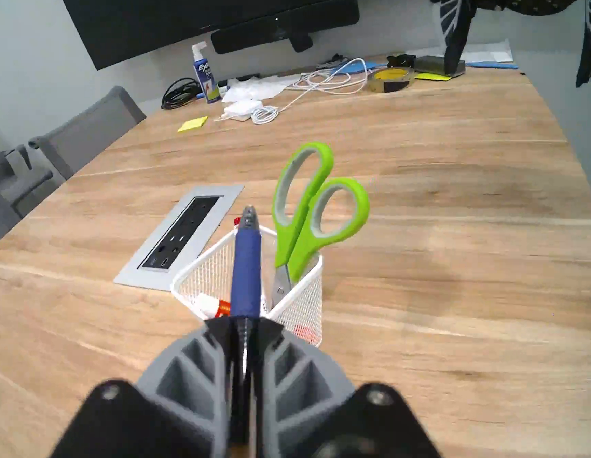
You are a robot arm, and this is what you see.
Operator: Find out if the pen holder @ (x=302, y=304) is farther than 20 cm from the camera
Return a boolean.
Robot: true
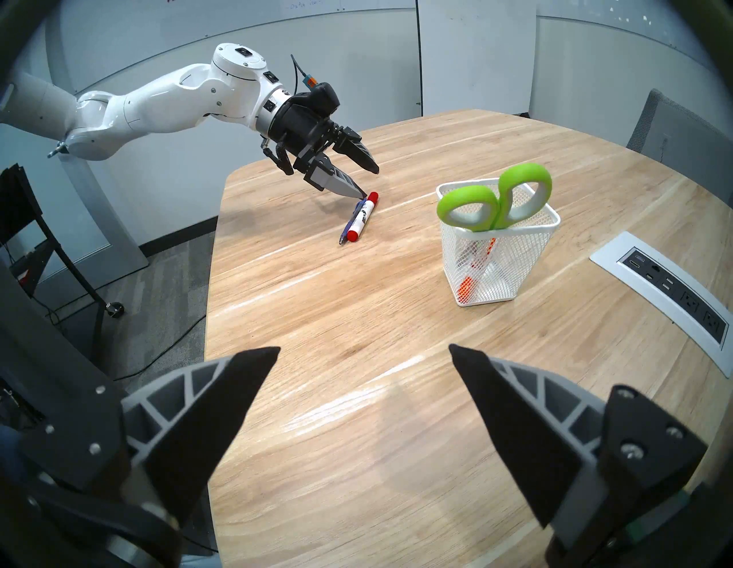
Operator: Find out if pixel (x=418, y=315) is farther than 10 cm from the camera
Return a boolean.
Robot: true
